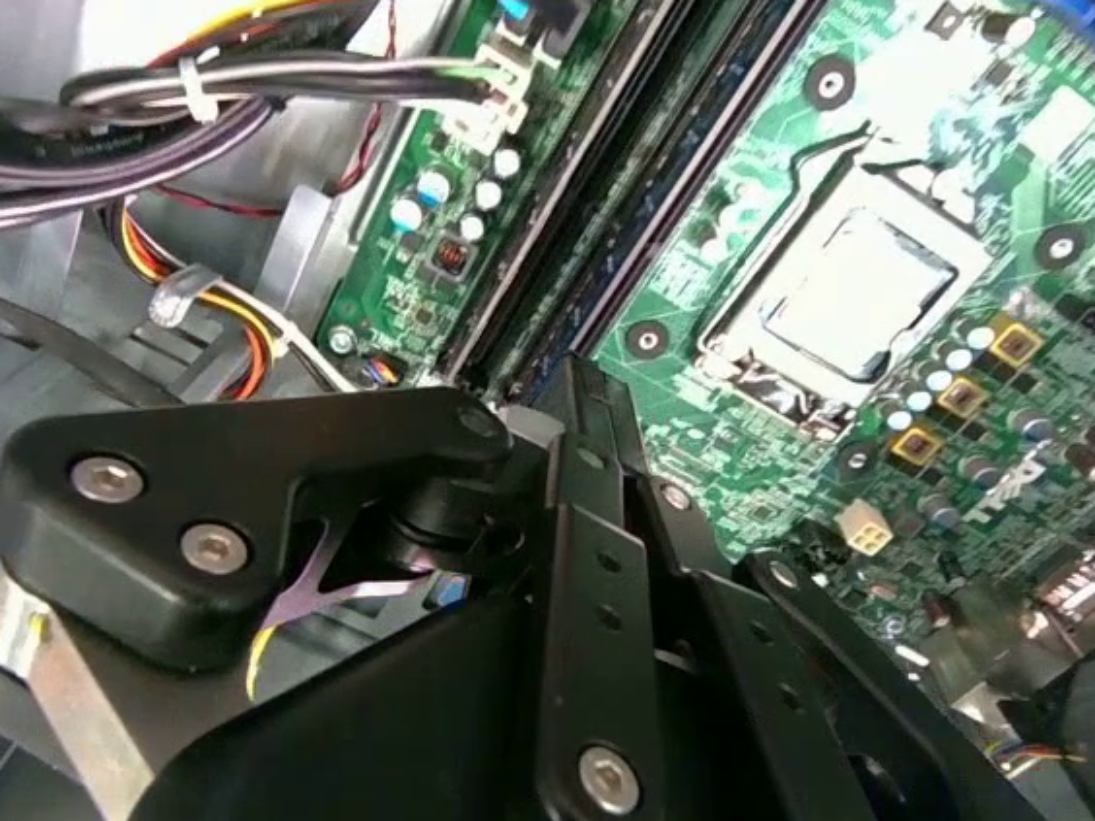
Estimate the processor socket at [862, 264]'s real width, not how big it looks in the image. around 0.068 m
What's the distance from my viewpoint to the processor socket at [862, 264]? around 0.194 m
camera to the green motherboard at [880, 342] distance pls around 0.204 m
